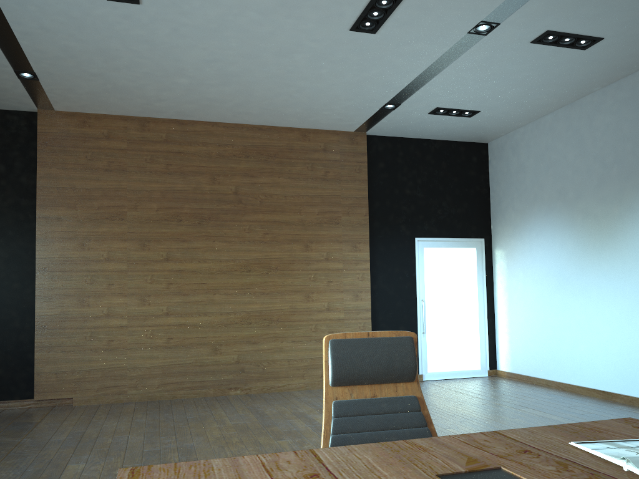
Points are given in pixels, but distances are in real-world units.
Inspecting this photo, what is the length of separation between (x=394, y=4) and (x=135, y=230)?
4.33 meters

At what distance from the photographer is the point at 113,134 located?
7192 millimetres

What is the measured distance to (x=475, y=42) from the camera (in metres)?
5.38

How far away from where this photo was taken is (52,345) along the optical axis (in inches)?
269

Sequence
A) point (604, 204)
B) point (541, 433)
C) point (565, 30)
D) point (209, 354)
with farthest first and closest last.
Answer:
point (209, 354)
point (604, 204)
point (565, 30)
point (541, 433)

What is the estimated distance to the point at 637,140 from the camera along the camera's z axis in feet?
20.1

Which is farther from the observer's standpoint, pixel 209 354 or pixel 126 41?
pixel 209 354

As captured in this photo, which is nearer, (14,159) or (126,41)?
(126,41)

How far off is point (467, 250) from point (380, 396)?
688cm

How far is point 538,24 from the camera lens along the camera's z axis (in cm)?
502

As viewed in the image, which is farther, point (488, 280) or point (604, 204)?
point (488, 280)

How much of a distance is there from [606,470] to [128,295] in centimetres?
652

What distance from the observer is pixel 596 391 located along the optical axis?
6674 mm

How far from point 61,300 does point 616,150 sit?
6.91 metres

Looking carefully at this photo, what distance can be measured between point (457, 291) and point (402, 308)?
3.25ft

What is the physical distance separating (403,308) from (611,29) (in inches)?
177

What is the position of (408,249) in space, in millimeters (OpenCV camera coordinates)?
(1348, -231, 8381)

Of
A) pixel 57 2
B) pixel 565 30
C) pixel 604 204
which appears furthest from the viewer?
pixel 604 204

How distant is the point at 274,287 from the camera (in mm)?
7664

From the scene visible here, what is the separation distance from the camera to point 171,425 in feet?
18.5

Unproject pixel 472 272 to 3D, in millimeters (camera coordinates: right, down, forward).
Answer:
(2412, 123, 8702)

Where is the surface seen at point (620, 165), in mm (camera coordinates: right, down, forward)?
(3466, -1145, 6363)

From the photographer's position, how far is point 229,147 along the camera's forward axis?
7.61 meters
